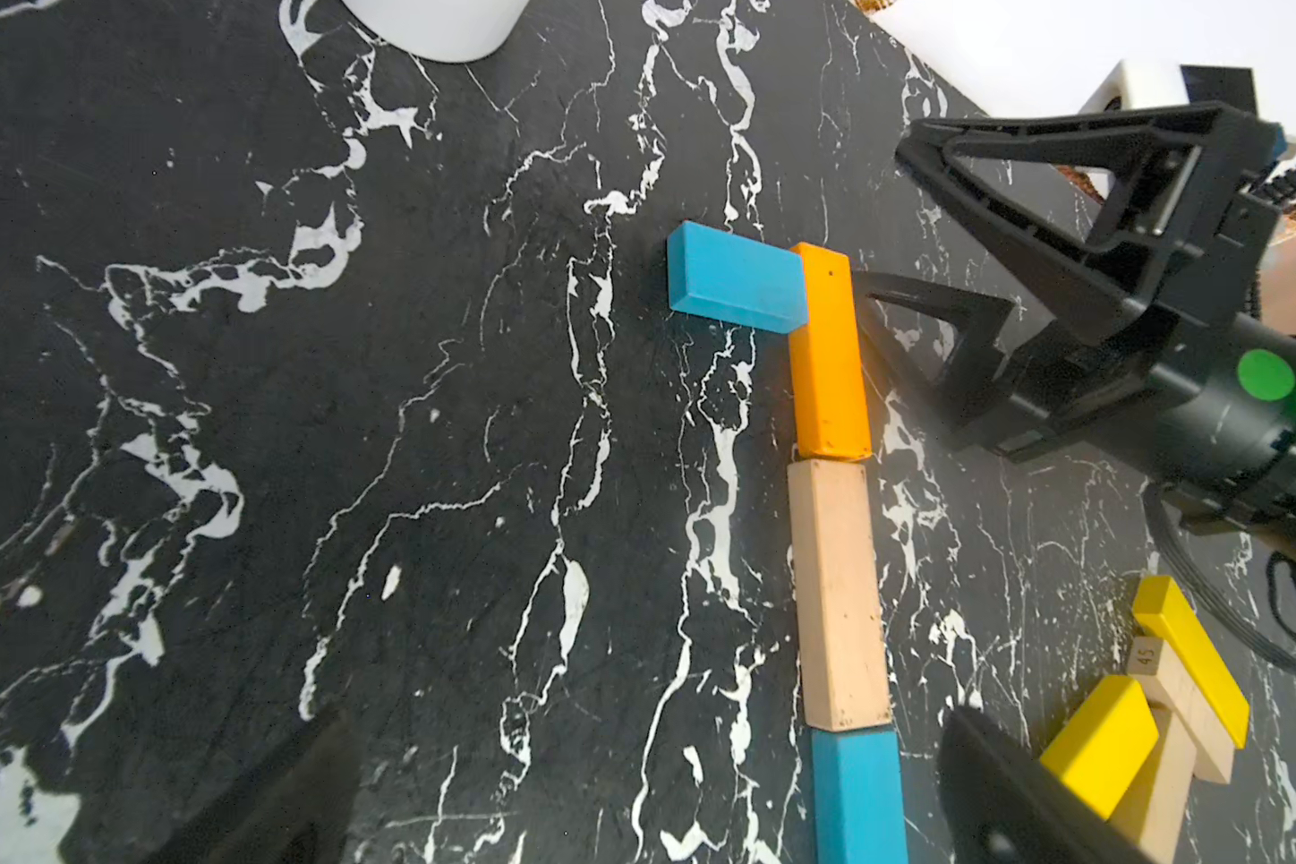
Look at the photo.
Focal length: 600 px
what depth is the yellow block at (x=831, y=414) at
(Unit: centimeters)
Roughly 24.4 cm

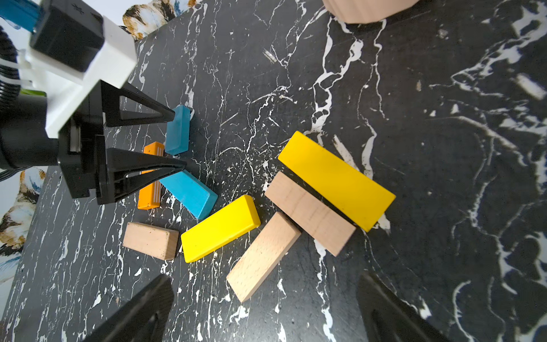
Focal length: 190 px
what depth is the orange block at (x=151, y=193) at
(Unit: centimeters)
Roughly 25.5 cm

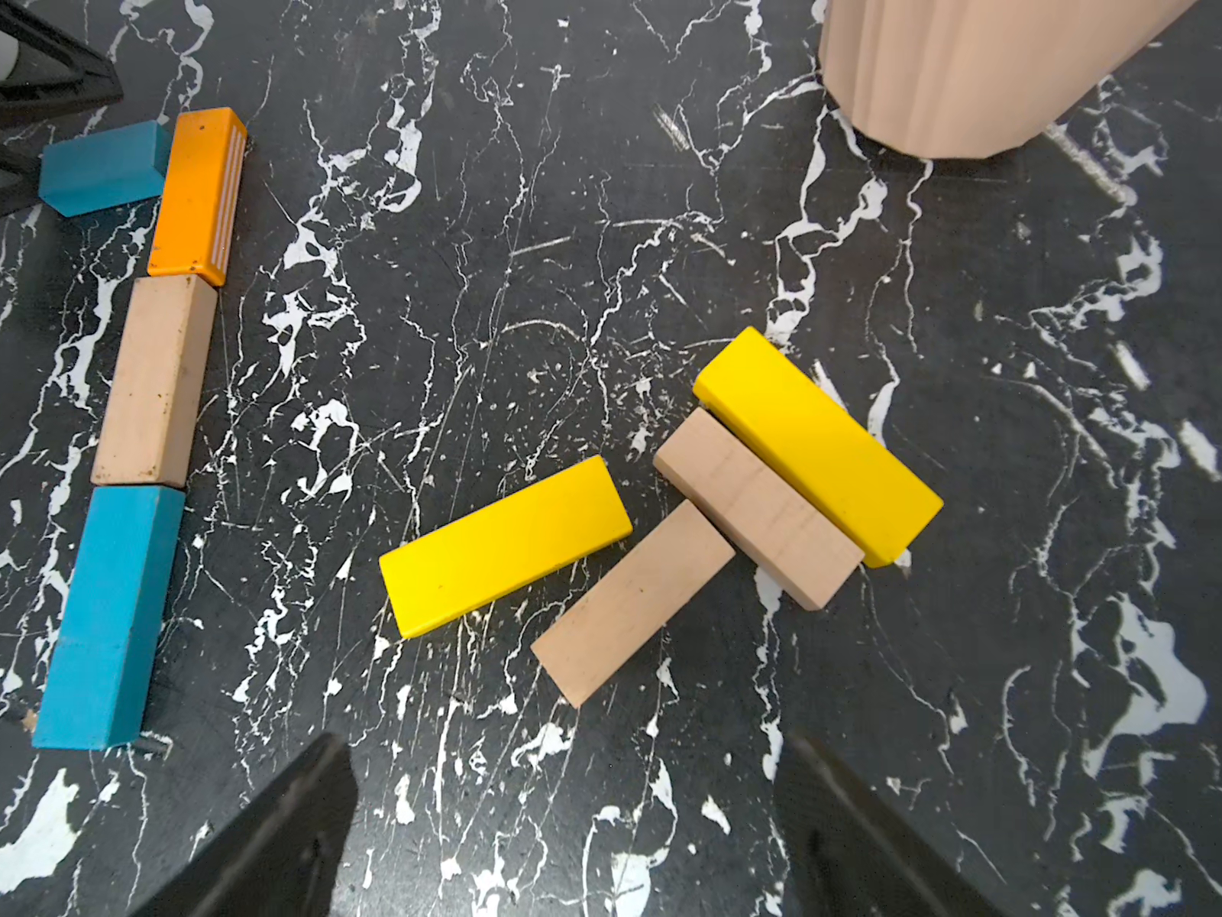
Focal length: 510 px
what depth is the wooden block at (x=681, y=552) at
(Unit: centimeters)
Roughly 18.4 cm

